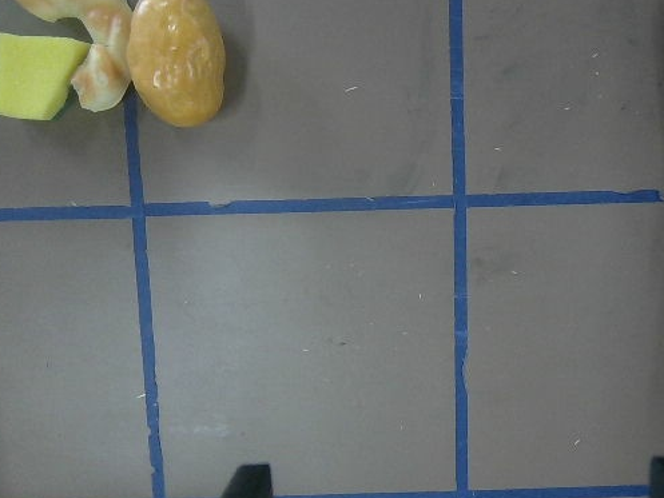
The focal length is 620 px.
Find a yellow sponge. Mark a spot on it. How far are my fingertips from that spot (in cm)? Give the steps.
Where the fingertips would meet: pixel (456, 475), depth ≈ 16.0 cm
Yellow sponge: pixel (35, 66), depth ≈ 42.9 cm
Forward = object depth - fingertip depth = 42.9 - 16.0 = 26.9 cm
Right of the fingertips ≈ -27.2 cm
Down from the fingertips ≈ -18.7 cm
Total distance = sqrt(forward^2 + right^2 + down^2) = sqrt(26.9^2 + (-27.2)^2 + (-18.7)^2) = 42.6 cm
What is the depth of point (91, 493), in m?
0.50
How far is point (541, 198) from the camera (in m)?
0.47
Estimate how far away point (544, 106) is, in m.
0.46
